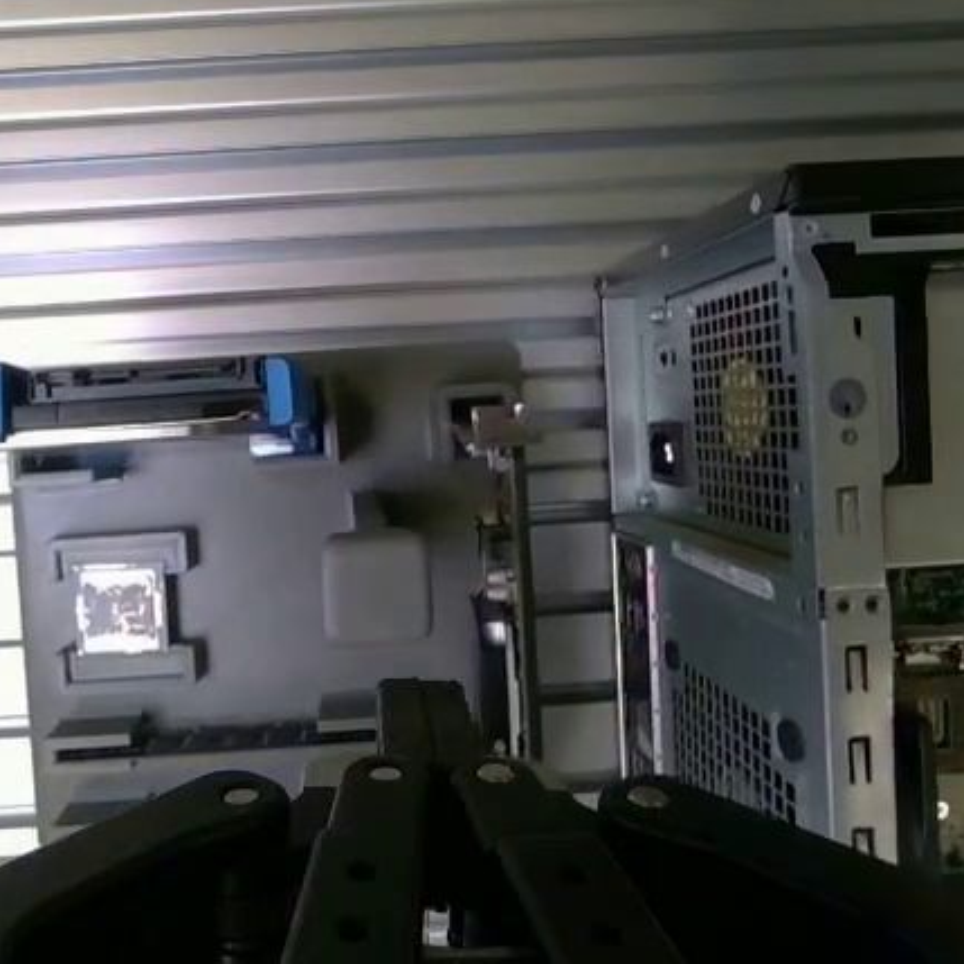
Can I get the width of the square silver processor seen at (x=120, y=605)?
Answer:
~37 millimetres
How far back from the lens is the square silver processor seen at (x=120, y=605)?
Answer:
~360 millimetres
